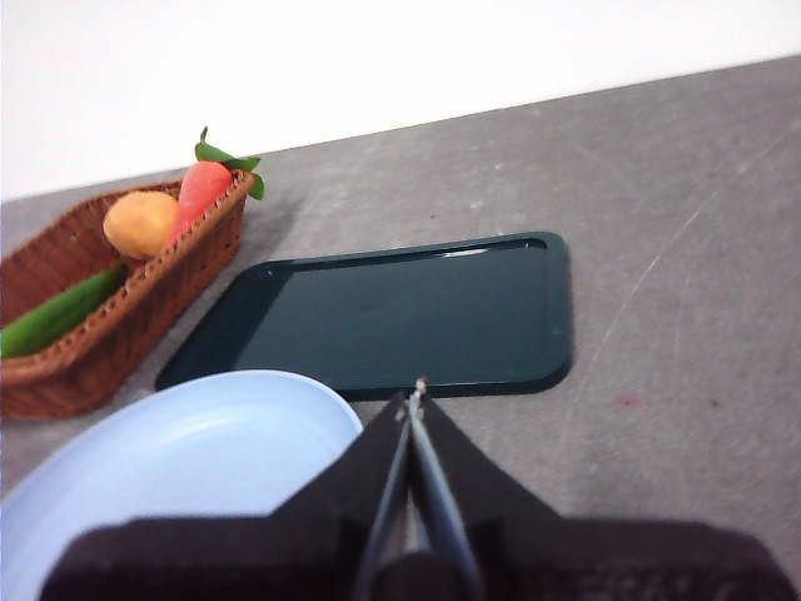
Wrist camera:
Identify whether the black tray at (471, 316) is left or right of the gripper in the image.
I'd say right.
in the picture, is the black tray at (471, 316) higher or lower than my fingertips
In the picture, the black tray at (471, 316) appears higher than the fingertips.
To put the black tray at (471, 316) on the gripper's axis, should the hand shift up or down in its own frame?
For pointing at the black tray at (471, 316), the required vertical shift in the gripper frame is down.
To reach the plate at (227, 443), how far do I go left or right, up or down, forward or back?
To get to the plate at (227, 443): 10.5 cm to the left, 12.1 cm down and 16.6 cm forward.
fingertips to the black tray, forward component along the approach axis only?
22.8 cm or so.
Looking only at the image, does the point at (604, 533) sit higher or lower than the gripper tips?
In the image, the point at (604, 533) appears lower than the gripper tips.
